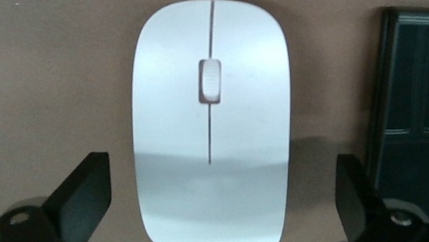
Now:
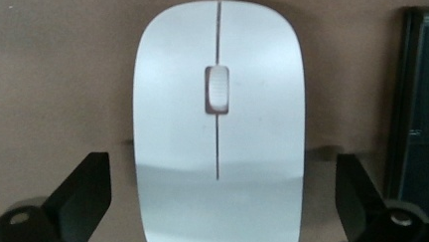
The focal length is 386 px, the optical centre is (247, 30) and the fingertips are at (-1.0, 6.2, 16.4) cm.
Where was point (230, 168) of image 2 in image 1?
[221, 153]
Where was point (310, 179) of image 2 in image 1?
[295, 166]
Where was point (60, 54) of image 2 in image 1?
[63, 48]
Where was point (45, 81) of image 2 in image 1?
[48, 73]
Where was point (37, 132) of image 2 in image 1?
[40, 122]
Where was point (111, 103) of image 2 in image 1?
[111, 94]
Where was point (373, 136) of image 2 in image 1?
[354, 127]
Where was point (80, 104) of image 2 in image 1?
[82, 95]
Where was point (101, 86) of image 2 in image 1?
[102, 78]
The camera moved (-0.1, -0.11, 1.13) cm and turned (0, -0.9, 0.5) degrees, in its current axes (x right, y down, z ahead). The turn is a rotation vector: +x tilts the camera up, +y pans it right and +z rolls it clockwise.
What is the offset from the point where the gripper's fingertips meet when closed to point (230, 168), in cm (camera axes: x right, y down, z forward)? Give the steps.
Match in image 1: (221, 153)
Lens distortion: small
With the camera's turn undone = (221, 153) rotated by (0, 0.9, -0.5) degrees = (228, 153)
Disparity in y = 153 - 168 = -15 px
Pixels from centre = 153 - 30 = 123 px
Depth = (focal length * move down - pixels from centre * move ahead) / disparity = (386 * (-0.11) - 123 * 1.13) / (-15) = (-42.46 - 138.99) / (-15) = -181.45 / (-15) = 12.1 cm
Right of the camera = (x - centre x) * depth / focal length = (230 - 247) * 12.1 / 386 = -0.5 cm
Down from the camera = (y - centre y) * depth / focal length = (168 - 30) * 12.1 / 386 = 4.3 cm
Offset = (right, down, depth) - fingertips = (-0.5, 4.3, 12.1) - (-1.0, 6.2, 16.4) = (0.5, -1.9, -4.3) cm
Is that point where the fingertips would close? no
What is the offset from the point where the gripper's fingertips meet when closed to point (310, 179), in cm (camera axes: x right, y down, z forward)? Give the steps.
Match in image 1: (295, 166)
Lens distortion: small, but there's too little parallax to triangulate reliably
Depth ≈ 15.1 cm
Right of the camera = (x - centre x) * depth / focal length = (310 - 247) * 15.1 / 386 = 2.5 cm
Down from the camera = (y - centre y) * depth / focal length = (179 - 30) * 15.1 / 386 = 5.8 cm
Offset = (right, down, depth) - fingertips = (2.5, 5.8, 15.1) - (-1.0, 6.2, 16.4) = (3.5, -0.4, -1.3) cm
Is that point where the fingertips would close? maybe
